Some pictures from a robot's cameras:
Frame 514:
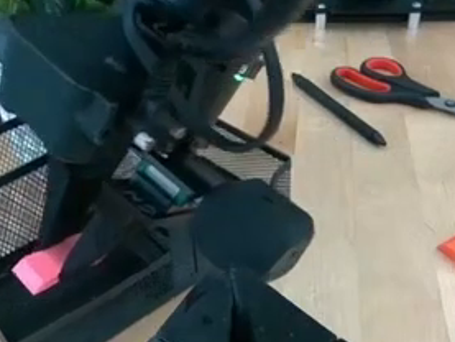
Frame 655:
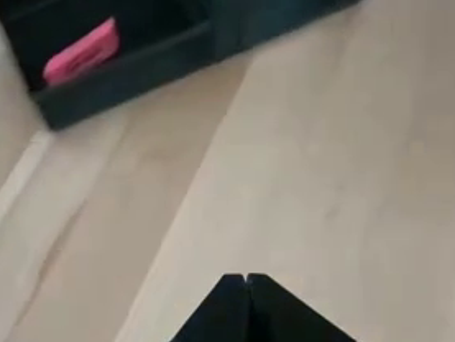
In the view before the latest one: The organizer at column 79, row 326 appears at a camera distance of 0.29 m.
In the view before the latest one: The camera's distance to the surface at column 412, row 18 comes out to 0.64 m.
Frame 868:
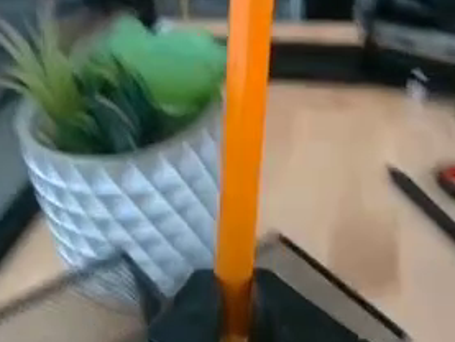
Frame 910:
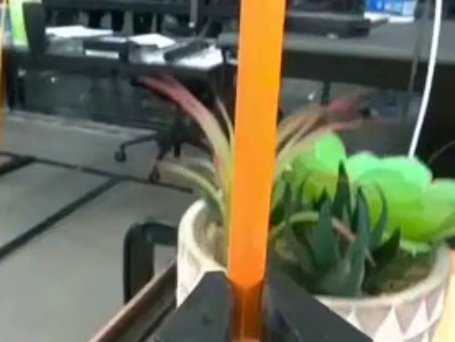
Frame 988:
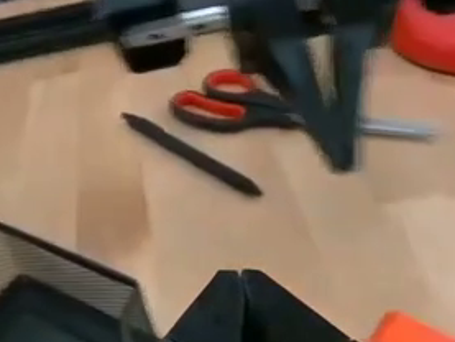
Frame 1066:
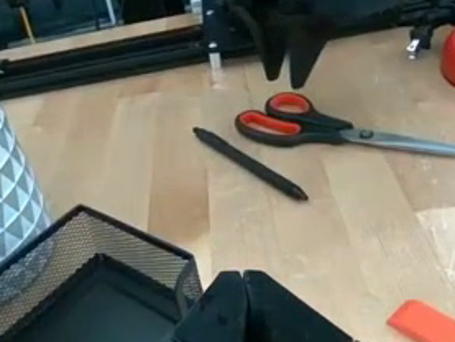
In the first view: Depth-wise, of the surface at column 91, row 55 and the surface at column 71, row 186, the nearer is the surface at column 91, row 55.
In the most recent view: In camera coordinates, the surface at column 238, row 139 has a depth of 0.48 m.
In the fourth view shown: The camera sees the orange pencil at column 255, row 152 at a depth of 0.09 m.
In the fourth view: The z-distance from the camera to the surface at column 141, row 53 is 1.93 m.
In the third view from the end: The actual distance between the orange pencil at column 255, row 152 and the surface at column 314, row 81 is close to 0.81 m.
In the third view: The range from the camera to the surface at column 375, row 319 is 0.29 m.
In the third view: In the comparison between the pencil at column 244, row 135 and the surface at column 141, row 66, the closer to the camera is the pencil at column 244, row 135.
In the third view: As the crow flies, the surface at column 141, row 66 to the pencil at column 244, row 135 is 0.22 m.
